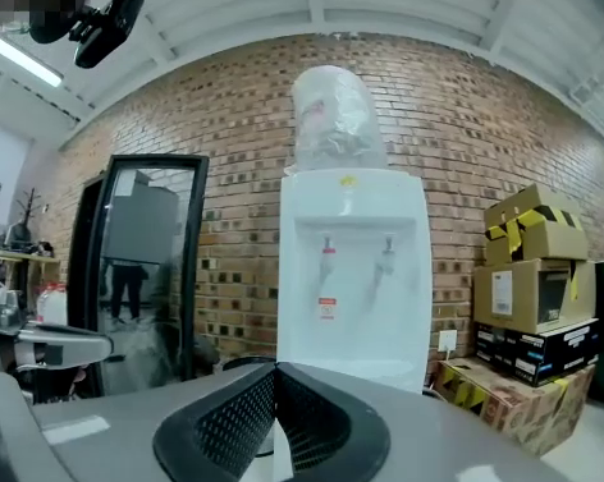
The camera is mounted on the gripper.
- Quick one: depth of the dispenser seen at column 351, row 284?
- 374 millimetres
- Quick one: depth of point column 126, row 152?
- 1113 millimetres
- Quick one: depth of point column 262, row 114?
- 987 millimetres
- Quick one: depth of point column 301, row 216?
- 377 millimetres
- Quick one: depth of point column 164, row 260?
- 531 millimetres
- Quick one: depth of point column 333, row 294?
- 372 millimetres
